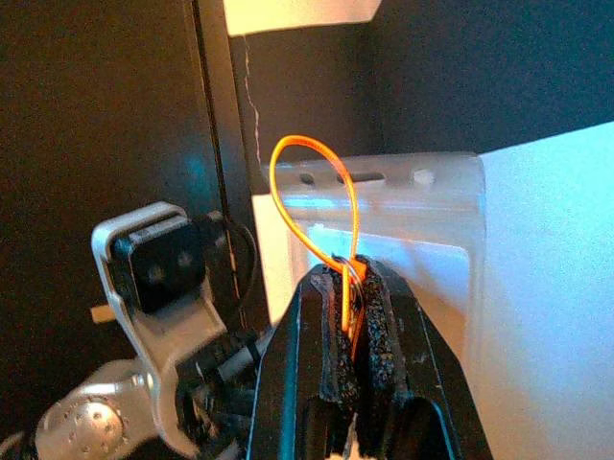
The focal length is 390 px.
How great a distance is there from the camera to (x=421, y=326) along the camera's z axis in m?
0.08

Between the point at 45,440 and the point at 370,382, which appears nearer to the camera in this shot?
the point at 370,382

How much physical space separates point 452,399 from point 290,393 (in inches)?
1.10

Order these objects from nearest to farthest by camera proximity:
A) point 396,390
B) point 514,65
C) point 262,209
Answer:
point 396,390
point 514,65
point 262,209

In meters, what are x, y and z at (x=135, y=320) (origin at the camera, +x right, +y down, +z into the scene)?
(-0.088, 0.050, 0.200)

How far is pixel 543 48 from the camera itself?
0.30 meters

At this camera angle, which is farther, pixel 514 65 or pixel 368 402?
pixel 514 65

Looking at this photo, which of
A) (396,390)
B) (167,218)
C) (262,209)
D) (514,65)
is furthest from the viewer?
(262,209)

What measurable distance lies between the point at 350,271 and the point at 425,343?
2.5 centimetres

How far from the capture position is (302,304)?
8.4 centimetres

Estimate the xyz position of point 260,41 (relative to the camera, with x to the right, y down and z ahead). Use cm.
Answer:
(-8.6, -33.9, 71.6)

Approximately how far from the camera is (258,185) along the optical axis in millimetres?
716

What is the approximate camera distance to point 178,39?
68.3 cm

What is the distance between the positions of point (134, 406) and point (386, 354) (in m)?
0.23

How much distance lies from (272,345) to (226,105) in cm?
67.8

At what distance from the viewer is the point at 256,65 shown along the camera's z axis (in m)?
0.71

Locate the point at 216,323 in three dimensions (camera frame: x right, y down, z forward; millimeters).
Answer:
(-52, 56, 220)

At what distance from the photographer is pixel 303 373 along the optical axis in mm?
69

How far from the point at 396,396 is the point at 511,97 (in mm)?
351

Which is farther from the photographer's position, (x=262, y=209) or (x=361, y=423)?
(x=262, y=209)

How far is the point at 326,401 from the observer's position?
0.07 meters

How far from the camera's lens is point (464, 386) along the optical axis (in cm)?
7.0
